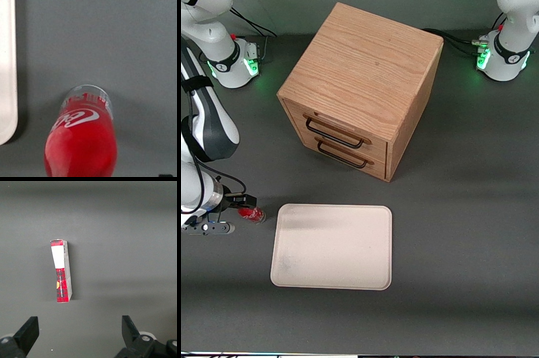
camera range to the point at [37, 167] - 0.320 metres
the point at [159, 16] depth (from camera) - 0.278 metres
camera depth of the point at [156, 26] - 0.280 metres
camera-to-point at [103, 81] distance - 0.294 metres
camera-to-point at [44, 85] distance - 0.296 metres
